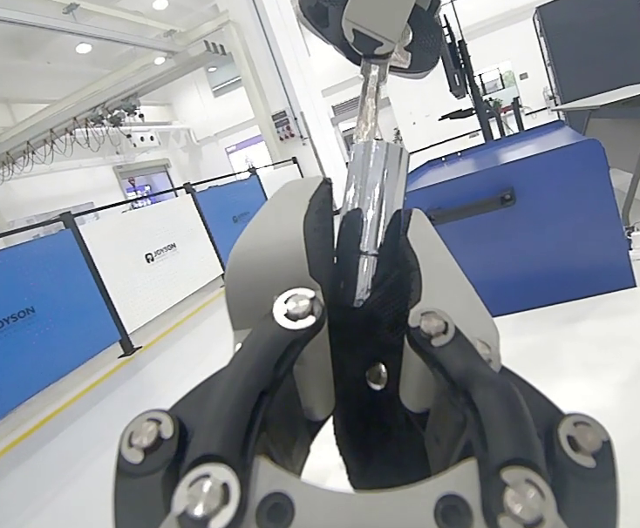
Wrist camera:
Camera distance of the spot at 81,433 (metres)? Close to 2.407 m.
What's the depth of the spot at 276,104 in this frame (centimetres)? 523.3 cm, roughly.
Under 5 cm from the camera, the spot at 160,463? no
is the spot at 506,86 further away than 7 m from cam no
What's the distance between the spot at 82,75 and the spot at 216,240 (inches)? 131.0 in
